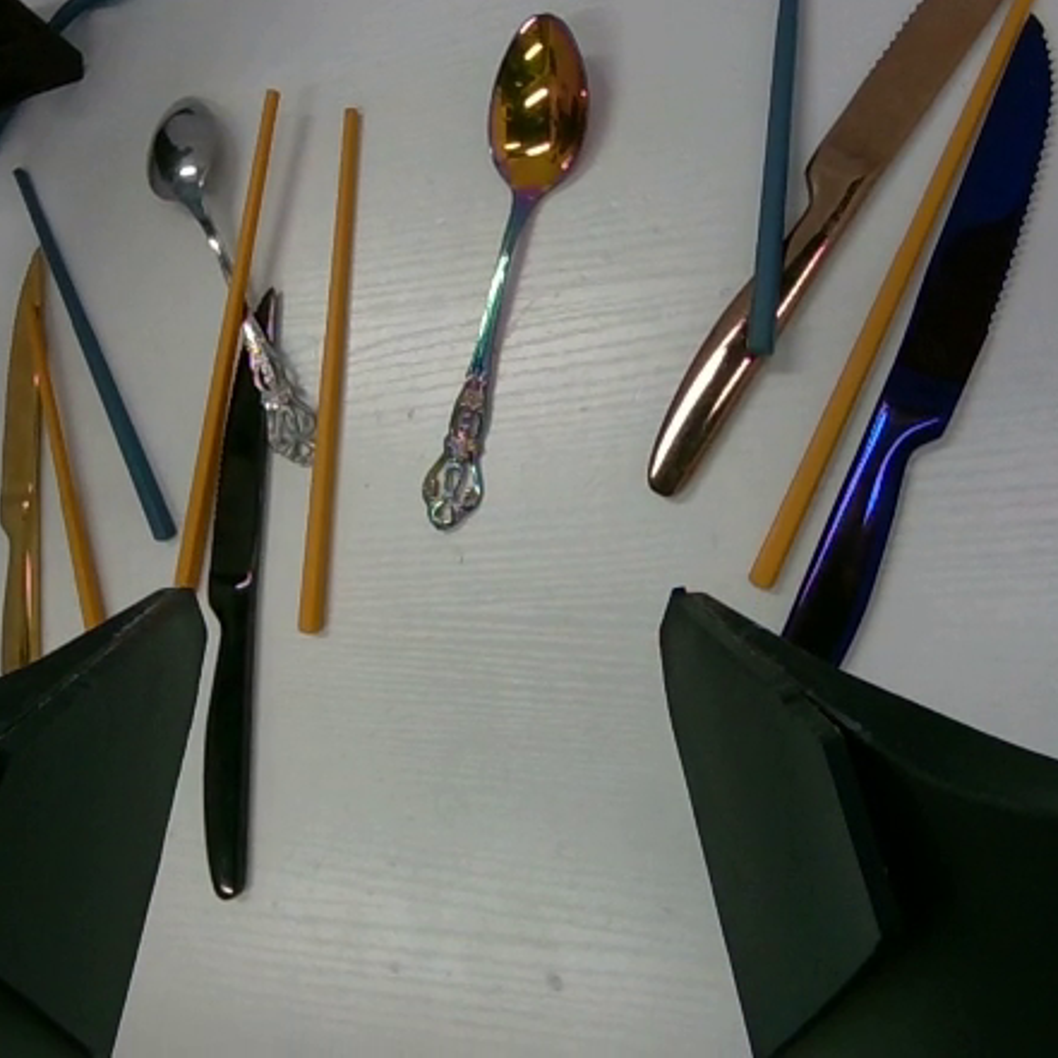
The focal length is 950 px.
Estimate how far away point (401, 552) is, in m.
0.32
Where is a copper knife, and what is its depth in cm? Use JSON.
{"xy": [939, 37], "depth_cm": 26.0}
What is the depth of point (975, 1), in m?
0.26
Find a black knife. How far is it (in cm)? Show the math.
Location: (245, 445)
Edge pixels: (219, 895), (247, 354)
Size in the image = sqrt((247 - 219)^2 + (895 - 354)^2) = 542 px
Real size ≈ 19.1 cm
Distance = focal length * real size / size in the image = 950 * 19.1 / 542 = 33.5 cm
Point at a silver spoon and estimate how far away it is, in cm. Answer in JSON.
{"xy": [185, 145], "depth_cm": 36.2}
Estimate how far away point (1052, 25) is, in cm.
25.0
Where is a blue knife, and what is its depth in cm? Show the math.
Location: (975, 248)
Edge pixels: (907, 330), (976, 357)
Size in the image = sqrt((976 - 907)^2 + (357 - 330)^2) = 74 px
Real size ≈ 1.9 cm
Distance = focal length * real size / size in the image = 950 * 1.9 / 74 = 24.4 cm
